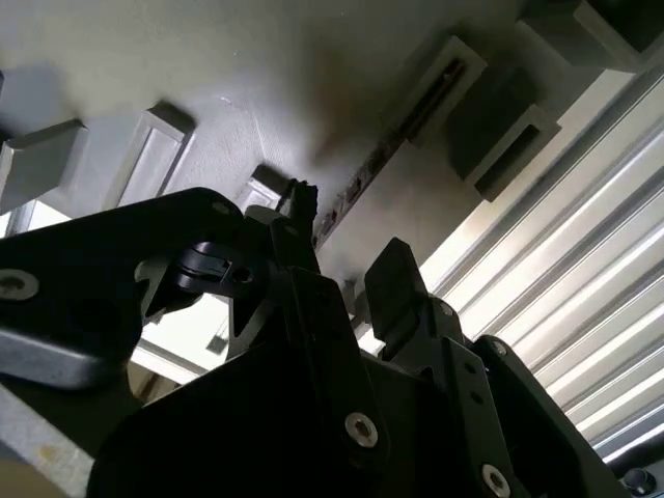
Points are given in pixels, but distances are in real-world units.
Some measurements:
As the crow flies, the spot at [525, 25] to the spot at [115, 302] is 159 mm.
The estimated depth of the spot at [438, 217] from the camera is 185 mm.
Between the spot at [525, 25] and the spot at [311, 372], the lens is nearest to the spot at [311, 372].
From the viewpoint of this photo, the spot at [84, 99] is 165 mm away.
The camera sees the spot at [115, 302] at a depth of 69 mm.
Between the spot at [629, 21] and the spot at [32, 28], the greater distance from the camera belongs to the spot at [32, 28].
